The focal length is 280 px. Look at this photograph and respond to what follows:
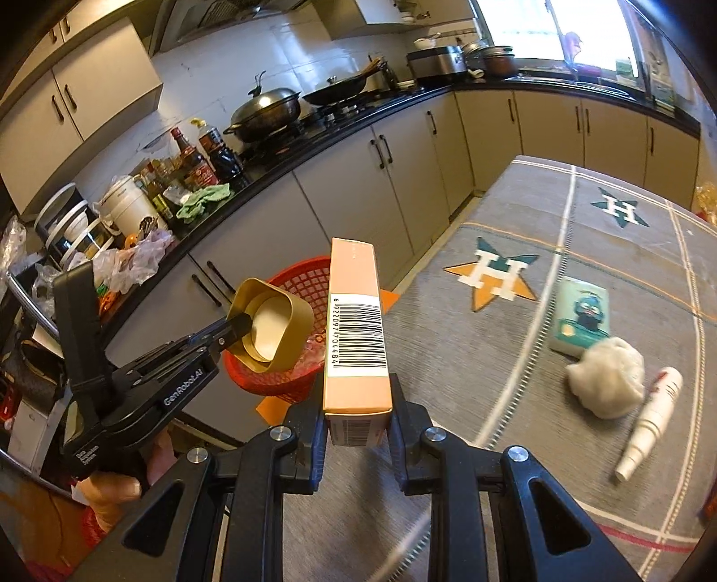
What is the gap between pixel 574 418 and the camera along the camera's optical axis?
0.14m

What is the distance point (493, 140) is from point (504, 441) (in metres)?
1.62

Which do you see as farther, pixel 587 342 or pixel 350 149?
pixel 350 149

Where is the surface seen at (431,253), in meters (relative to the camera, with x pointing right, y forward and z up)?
(0.412, 1.386, 0.293)

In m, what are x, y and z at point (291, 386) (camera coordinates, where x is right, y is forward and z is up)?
(-0.059, 0.250, -0.074)

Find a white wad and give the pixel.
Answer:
(607, 385)

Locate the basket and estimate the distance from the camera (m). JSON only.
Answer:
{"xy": [309, 287], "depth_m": 0.409}

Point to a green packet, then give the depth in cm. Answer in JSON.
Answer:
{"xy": [580, 323], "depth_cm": 16.7}

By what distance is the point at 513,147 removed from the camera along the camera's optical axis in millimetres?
1132

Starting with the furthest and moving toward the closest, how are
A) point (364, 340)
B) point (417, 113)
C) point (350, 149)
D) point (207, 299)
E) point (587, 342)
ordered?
point (417, 113)
point (350, 149)
point (207, 299)
point (587, 342)
point (364, 340)

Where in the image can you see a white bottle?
(650,421)

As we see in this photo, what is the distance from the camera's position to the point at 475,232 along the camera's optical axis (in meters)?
0.31

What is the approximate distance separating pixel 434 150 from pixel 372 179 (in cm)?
47.7

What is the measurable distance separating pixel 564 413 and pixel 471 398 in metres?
0.08

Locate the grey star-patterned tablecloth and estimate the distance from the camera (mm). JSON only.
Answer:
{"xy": [516, 358], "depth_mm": 195}

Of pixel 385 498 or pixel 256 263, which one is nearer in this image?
pixel 385 498

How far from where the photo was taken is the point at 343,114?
93.0 cm

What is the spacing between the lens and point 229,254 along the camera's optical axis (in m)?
0.71

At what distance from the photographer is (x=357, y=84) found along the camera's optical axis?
92.1 centimetres

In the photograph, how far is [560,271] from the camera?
0.747 ft

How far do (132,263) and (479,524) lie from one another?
77.7 centimetres

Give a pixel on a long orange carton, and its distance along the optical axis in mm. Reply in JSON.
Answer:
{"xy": [356, 323], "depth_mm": 115}

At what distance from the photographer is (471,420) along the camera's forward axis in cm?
17.9
